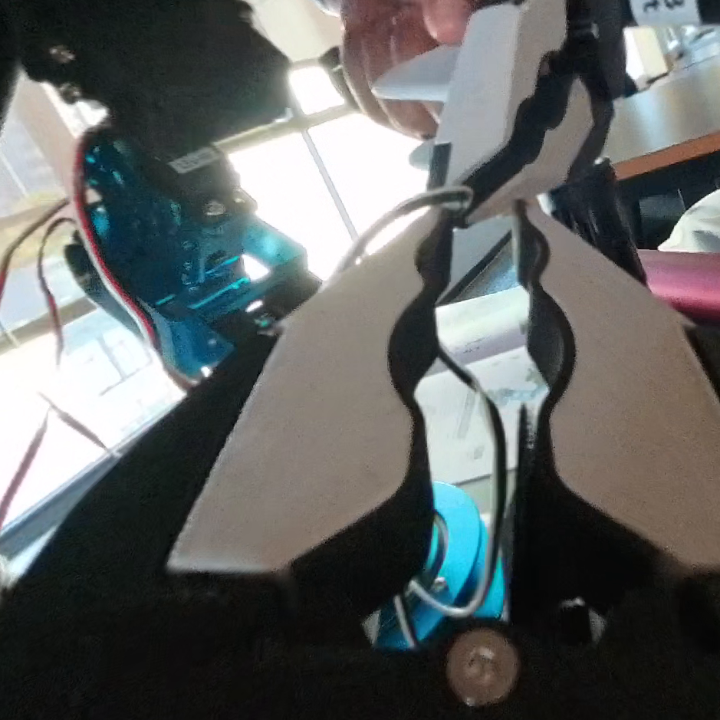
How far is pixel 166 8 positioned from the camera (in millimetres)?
161

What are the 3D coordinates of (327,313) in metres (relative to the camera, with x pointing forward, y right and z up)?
(0.101, -0.004, 0.008)

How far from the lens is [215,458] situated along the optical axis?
82mm

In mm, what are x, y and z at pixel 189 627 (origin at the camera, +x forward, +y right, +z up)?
(67, -14, -24)

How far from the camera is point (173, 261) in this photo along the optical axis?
0.716ft

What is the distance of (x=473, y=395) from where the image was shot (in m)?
0.583

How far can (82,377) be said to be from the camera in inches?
91.31

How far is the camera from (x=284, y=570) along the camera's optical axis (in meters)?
0.069

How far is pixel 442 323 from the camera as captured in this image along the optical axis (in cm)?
81.4

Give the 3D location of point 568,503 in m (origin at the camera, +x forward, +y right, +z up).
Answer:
(0.069, 0.024, -0.016)

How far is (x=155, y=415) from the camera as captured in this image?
7.919ft

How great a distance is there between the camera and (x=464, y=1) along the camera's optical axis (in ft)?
0.652
